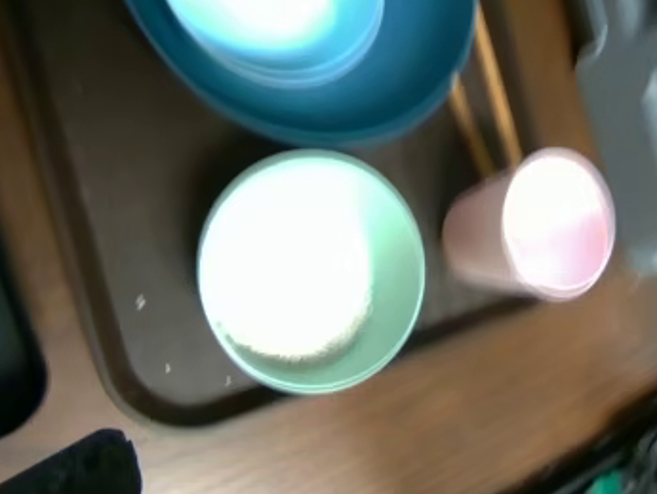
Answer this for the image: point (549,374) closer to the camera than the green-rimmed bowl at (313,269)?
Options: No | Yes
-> No
